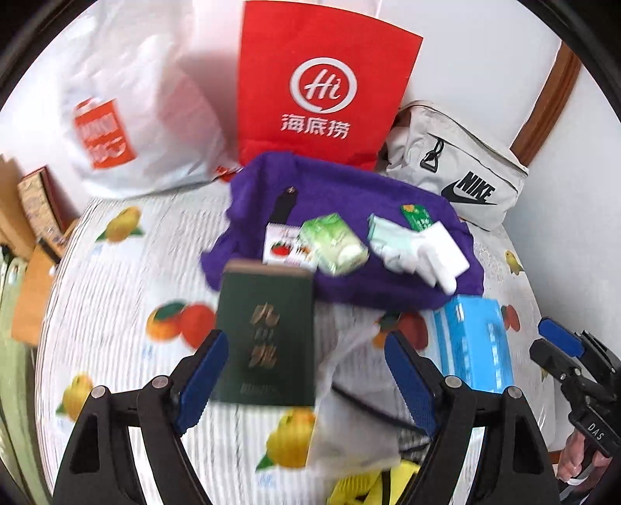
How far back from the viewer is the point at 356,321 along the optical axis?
0.257m

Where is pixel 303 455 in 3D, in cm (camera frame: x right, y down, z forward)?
(-0.3, 17.4, 17.5)

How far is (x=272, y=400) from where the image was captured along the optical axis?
5.82 inches

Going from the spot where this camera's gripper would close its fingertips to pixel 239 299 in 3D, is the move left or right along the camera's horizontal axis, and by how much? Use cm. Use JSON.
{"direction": "left", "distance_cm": 5.3}

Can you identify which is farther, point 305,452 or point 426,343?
point 426,343

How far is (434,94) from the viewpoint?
34.2 centimetres

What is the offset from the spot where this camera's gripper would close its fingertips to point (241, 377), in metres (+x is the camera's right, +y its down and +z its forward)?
(-0.046, 0.041, 0.021)

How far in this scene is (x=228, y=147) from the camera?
338mm

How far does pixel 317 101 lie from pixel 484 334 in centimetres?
35.6

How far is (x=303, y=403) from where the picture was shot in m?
0.151

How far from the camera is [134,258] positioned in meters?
0.241

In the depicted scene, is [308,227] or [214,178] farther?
[214,178]

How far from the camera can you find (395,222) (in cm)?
34.8

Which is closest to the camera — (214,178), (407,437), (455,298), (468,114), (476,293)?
(407,437)

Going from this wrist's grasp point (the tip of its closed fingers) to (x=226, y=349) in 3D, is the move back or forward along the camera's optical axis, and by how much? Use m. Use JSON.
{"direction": "back", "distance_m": 0.021}

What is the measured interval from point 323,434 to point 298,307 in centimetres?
13.0

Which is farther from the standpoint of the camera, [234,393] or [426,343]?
[426,343]

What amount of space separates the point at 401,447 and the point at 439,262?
8.25 inches

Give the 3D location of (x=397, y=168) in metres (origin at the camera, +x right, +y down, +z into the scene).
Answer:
(0.170, -0.190, 0.394)

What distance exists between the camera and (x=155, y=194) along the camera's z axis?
295 mm

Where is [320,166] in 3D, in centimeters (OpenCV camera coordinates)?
(2.1, -15.8, 34.0)

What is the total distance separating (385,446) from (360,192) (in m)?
0.354

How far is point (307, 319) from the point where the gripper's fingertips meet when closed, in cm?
5.4

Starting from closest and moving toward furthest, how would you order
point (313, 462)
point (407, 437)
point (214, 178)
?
point (313, 462) < point (407, 437) < point (214, 178)

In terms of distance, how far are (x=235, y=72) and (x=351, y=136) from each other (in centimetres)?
23.4

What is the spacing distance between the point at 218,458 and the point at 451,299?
0.311m

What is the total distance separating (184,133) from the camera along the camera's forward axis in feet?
0.753
